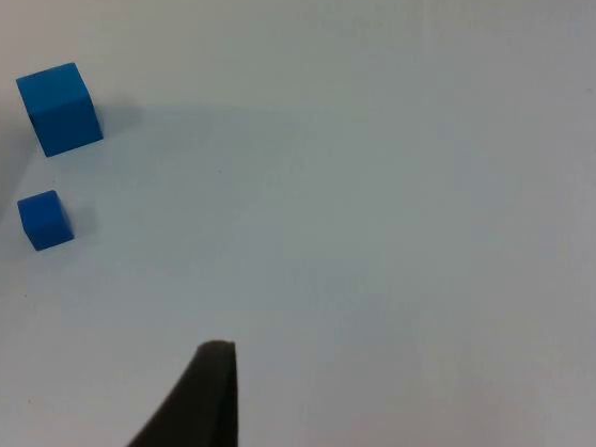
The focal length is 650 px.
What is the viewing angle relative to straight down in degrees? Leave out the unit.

38

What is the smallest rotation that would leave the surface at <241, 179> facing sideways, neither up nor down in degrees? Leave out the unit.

90

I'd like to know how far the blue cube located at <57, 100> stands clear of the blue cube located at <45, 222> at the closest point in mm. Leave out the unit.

65

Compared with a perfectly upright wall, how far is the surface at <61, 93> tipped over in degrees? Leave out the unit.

89

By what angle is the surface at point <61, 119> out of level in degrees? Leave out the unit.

87

